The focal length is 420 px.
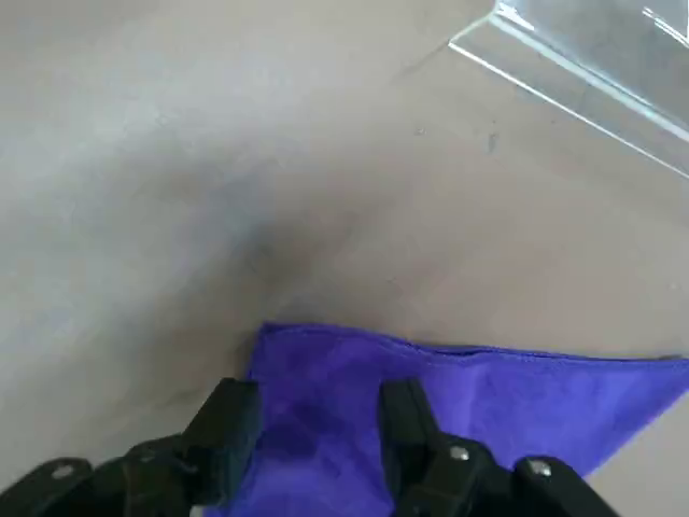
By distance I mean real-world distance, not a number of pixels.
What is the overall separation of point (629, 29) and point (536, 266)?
12.7 centimetres

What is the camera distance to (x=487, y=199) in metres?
0.204

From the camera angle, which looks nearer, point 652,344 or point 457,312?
point 457,312

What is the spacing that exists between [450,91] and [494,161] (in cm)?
4.0

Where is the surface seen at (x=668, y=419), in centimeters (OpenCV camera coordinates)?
(21.3, 10.4, 27.4)

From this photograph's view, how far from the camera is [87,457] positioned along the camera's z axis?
17.4 cm

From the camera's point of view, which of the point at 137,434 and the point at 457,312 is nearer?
the point at 137,434

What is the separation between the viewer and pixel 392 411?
119 millimetres

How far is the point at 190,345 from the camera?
0.580ft

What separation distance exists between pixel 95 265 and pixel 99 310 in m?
0.018

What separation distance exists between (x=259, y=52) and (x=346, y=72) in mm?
36

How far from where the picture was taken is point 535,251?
0.717 ft

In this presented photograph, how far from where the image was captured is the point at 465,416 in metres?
0.219

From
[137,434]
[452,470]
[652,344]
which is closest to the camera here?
[452,470]

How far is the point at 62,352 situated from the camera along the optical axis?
0.537 ft

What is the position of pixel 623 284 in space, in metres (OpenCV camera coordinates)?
(0.161, 0.013, 0.241)

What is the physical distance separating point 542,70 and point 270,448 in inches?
8.69

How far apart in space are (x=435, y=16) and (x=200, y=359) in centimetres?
18.0

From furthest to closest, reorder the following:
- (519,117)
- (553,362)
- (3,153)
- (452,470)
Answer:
(553,362) > (519,117) > (3,153) > (452,470)

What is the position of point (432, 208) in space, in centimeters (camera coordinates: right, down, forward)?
(4.0, -2.6, 19.7)

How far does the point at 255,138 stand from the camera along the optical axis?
0.553 feet

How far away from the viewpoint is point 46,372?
0.163 meters

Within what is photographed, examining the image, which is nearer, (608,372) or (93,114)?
(93,114)
